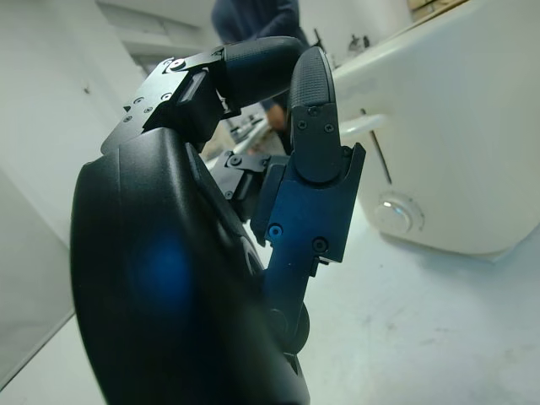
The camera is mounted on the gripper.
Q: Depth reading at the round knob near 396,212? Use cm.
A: The distance between the lens and the round knob near 396,212 is 20.3 centimetres.
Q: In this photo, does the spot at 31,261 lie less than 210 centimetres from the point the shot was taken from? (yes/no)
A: Yes.
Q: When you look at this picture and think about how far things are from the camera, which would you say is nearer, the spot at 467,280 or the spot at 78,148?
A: Comparing how far the spot at 467,280 and the spot at 78,148 are from the camera, the nearer is the spot at 467,280.
